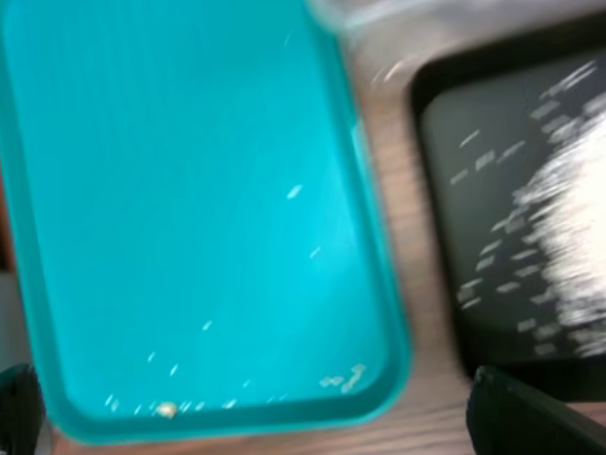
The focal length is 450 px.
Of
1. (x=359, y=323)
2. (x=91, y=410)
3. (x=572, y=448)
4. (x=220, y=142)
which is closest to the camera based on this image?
(x=572, y=448)

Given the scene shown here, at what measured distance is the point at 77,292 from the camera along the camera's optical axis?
358 mm

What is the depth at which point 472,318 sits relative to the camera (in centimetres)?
28.2

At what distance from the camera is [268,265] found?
1.030 feet

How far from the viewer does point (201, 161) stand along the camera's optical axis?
327mm

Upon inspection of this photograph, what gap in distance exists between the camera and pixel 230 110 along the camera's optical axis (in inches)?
12.64

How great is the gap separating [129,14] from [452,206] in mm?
286

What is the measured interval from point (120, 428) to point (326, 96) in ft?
0.97

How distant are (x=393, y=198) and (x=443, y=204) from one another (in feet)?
0.10

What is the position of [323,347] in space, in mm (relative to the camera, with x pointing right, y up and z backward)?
(13, -81, -305)

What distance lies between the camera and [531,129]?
0.895 feet

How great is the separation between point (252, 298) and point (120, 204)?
5.26 inches

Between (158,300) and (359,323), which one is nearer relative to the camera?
(359,323)

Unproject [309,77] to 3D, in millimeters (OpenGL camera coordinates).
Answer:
(4, 102, -306)

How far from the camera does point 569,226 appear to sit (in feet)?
0.88

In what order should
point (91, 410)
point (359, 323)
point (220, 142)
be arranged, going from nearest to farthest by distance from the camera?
point (359, 323) < point (220, 142) < point (91, 410)

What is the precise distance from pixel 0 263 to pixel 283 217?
27.8cm

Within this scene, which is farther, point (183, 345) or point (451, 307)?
point (183, 345)

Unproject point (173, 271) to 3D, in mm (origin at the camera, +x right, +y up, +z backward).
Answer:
(-99, -34, -333)

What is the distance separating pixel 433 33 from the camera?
0.25m

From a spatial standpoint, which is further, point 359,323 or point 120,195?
point 120,195

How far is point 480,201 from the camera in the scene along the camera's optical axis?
0.28 m

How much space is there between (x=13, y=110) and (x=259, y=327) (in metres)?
0.30
